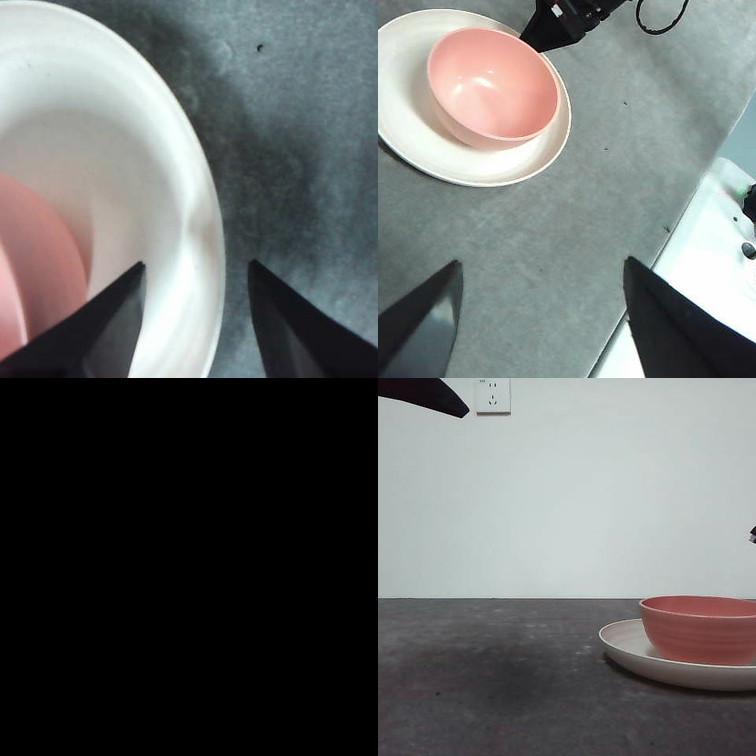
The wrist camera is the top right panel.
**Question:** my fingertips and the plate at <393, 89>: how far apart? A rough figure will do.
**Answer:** roughly 308 mm

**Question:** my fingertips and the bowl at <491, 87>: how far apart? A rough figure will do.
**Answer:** roughly 325 mm

